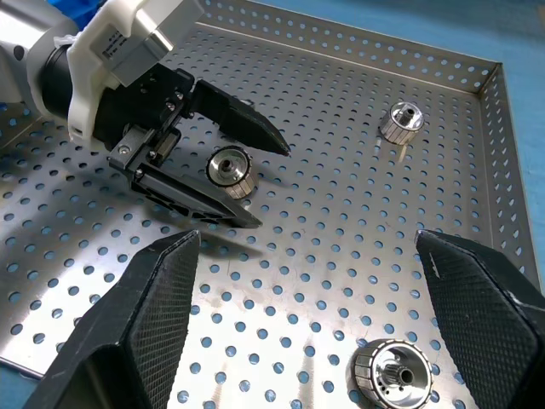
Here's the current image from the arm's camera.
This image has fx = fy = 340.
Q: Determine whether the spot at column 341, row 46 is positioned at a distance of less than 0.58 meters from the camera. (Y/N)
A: Y
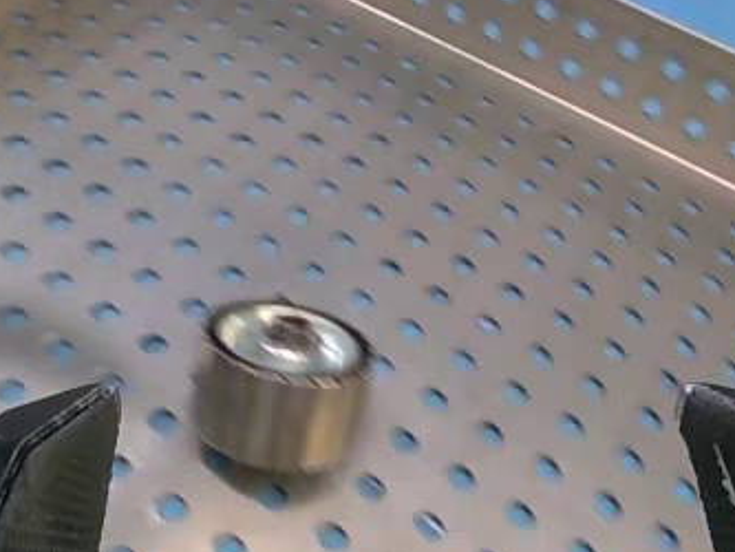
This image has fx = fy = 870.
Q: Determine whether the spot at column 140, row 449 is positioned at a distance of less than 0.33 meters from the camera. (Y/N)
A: Y
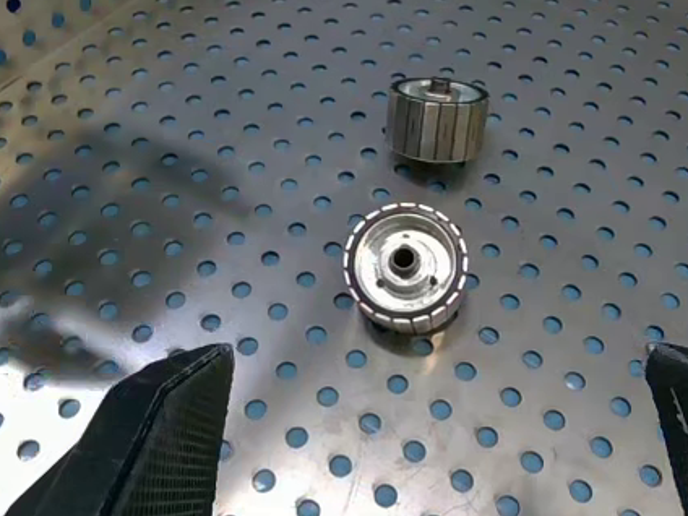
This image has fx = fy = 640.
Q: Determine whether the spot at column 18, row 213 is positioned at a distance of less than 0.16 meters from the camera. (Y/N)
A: N
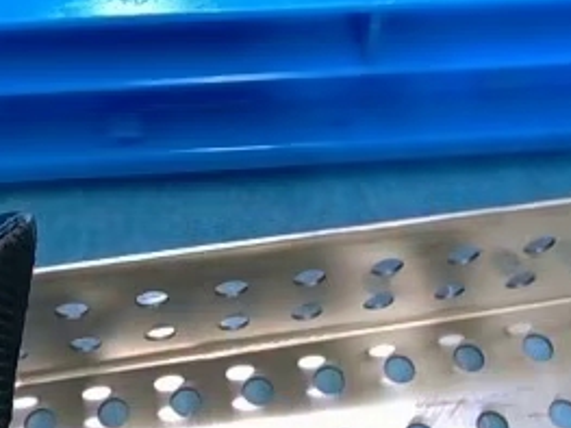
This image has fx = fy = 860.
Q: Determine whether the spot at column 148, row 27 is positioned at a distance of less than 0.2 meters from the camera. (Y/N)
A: Y
